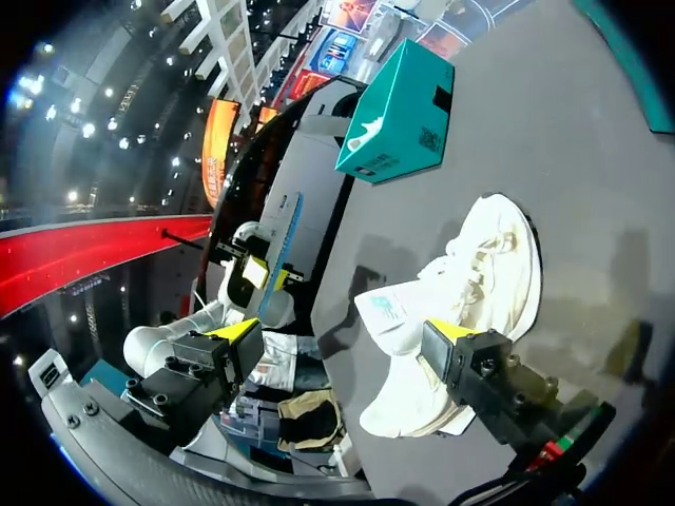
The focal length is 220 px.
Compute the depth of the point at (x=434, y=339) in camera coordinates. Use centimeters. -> 9.3 cm
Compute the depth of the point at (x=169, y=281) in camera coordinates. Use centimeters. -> 502.1 cm
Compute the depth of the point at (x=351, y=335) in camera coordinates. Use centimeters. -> 54.6 cm
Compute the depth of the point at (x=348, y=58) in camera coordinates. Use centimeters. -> 500.4 cm
